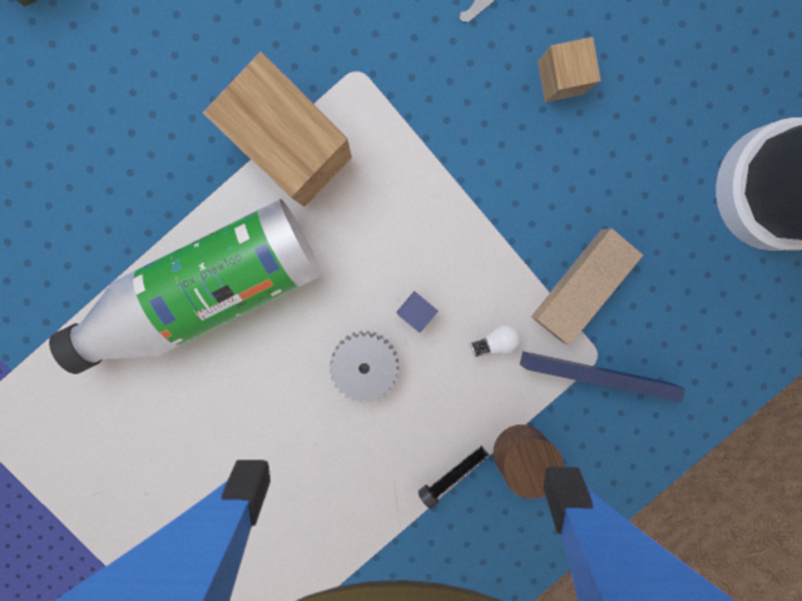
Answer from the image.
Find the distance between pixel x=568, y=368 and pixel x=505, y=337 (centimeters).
5.0

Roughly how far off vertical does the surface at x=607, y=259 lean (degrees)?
90

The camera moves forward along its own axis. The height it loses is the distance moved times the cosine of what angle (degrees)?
5

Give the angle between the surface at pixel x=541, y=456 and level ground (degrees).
0

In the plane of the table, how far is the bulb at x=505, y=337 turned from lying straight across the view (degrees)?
18

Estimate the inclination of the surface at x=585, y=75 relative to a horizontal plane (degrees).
1

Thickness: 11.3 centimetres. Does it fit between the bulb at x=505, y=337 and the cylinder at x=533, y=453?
No

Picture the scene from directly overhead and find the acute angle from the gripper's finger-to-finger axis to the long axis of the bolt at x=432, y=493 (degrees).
40

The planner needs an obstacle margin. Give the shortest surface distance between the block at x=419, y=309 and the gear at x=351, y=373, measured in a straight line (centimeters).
1.9

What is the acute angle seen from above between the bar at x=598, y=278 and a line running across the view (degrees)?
51

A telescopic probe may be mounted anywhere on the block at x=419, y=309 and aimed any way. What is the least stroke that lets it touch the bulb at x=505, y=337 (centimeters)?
3.3

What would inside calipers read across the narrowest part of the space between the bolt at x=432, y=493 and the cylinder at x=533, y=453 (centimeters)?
0.4

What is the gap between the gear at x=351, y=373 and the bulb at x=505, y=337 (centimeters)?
5.1

